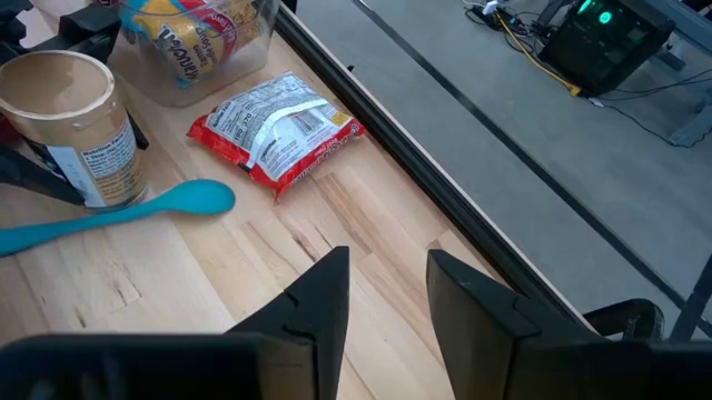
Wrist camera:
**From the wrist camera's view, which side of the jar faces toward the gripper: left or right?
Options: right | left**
right

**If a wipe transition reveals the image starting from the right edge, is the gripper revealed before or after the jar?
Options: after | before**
before

